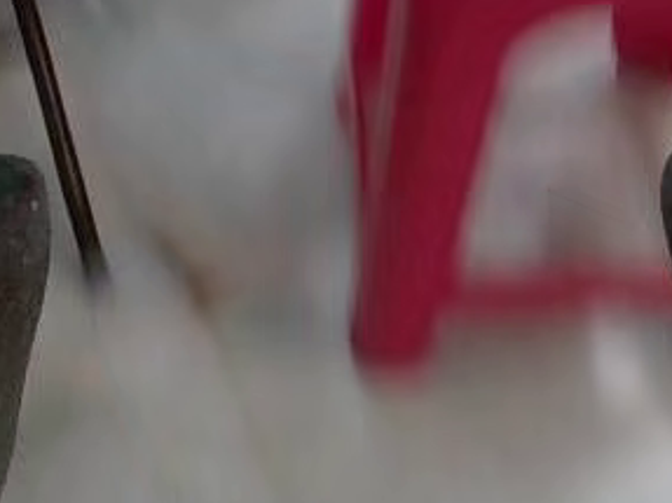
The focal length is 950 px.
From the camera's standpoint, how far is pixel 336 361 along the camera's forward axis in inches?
33.42

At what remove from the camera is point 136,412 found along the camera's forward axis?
0.83m

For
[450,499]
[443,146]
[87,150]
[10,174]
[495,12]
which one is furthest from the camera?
[87,150]

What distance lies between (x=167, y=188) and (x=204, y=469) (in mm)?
269

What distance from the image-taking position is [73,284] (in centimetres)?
87.1

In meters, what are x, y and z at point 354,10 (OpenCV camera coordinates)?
(0.016, -0.225, 0.875)

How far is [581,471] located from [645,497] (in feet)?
0.16

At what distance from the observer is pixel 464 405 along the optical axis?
828 mm

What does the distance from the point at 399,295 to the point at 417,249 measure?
64mm

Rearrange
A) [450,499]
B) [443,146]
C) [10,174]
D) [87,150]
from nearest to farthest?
[10,174]
[443,146]
[450,499]
[87,150]

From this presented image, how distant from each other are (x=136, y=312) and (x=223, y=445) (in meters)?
0.14

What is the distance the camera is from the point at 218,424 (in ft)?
2.71

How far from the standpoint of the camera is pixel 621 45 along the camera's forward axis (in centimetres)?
94.3

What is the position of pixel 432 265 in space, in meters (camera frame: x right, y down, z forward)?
(0.072, 0.010, 0.754)

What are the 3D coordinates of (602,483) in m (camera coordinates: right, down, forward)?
(0.210, 0.183, 0.804)

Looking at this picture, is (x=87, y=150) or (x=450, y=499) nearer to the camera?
(x=450, y=499)

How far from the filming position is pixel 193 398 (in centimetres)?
83.6

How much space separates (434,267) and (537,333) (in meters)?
0.15

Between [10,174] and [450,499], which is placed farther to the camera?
[450,499]

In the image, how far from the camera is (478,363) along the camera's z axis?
842mm

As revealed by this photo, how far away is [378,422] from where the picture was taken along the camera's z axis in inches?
32.43

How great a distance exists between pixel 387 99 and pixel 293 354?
0.30 m

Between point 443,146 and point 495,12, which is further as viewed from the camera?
point 443,146
